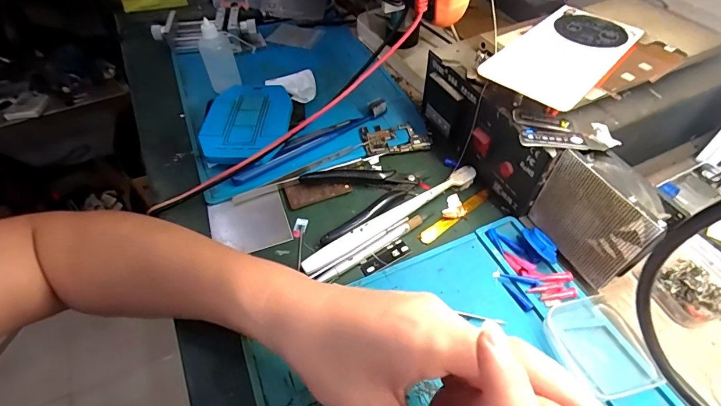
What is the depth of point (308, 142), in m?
0.40
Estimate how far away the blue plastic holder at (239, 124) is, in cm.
41.9
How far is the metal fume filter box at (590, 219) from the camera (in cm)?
28.6
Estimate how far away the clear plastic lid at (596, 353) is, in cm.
26.5
